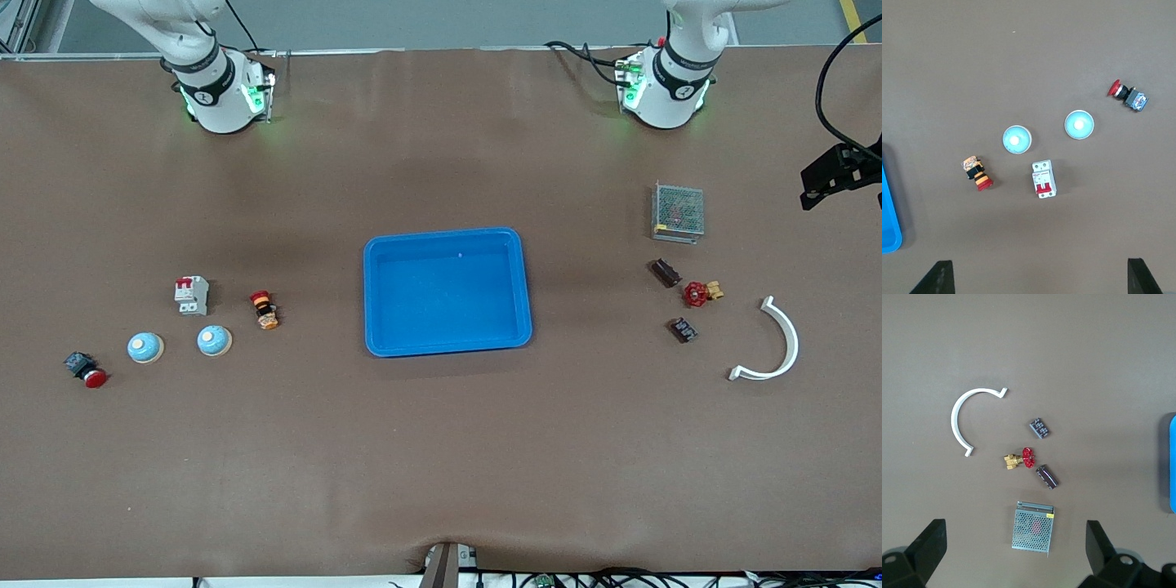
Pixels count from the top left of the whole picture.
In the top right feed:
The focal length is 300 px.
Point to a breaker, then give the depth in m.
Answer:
[1043,179], 0.613 m

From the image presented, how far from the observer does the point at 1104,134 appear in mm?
645

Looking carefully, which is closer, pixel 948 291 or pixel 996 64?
pixel 948 291

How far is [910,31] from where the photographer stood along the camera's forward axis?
0.70 m

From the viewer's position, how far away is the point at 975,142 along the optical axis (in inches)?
27.46

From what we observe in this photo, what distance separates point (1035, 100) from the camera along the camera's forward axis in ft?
2.18

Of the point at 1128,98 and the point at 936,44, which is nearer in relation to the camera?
the point at 1128,98

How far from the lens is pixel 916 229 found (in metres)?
0.74

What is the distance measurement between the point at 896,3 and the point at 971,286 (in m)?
0.68

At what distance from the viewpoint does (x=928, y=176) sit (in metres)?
0.72

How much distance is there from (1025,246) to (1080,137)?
291mm

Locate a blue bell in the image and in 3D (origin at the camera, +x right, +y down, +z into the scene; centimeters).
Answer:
[1016,138], at (-2.6, -1.8, 64.6)

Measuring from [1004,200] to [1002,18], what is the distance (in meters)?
0.41

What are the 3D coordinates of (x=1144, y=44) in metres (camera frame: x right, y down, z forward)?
(0.246, -0.219, 0.613)

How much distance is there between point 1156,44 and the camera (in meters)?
0.61

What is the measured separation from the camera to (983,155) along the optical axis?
2.285 ft

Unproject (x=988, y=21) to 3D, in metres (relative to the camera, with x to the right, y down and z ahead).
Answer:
(-0.087, -0.275, 0.668)

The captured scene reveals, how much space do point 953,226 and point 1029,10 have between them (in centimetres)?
52.4

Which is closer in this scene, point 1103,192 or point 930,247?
point 1103,192
